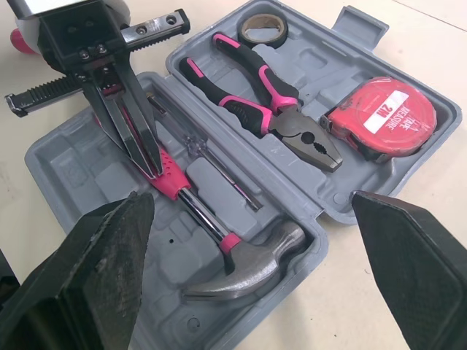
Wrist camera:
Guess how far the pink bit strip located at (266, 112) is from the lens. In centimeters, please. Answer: Close to 20 centimeters.
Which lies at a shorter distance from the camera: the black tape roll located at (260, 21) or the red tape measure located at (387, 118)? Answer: The red tape measure, it seems.
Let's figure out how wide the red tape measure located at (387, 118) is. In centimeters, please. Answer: roughly 6 centimeters
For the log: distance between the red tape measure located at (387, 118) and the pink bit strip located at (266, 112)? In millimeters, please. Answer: ~78 millimeters
